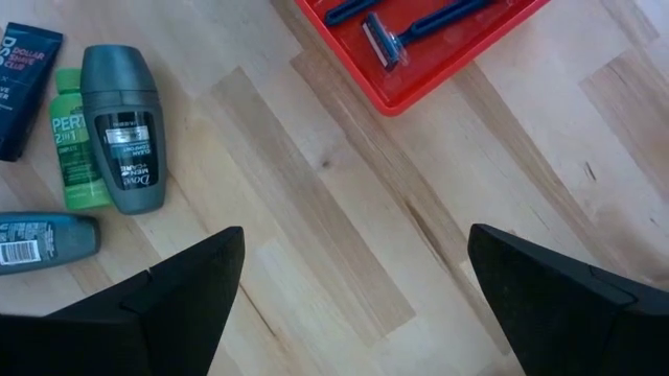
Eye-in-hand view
Tell me the distance from the viewpoint to the green tube near (69,157). Give it in millimetres. Tell me briefly.
Answer: Estimated at 228 millimetres.
which one closer to camera, the black tube near (21,61) or the grey bottle near (123,124)? Answer in a sentence.
Answer: It looks like the grey bottle is nearer.
what is distance of pixel (150,72) to the camera
Give it in millimetres. Answer in a sentence.
Answer: It's about 227 millimetres away.
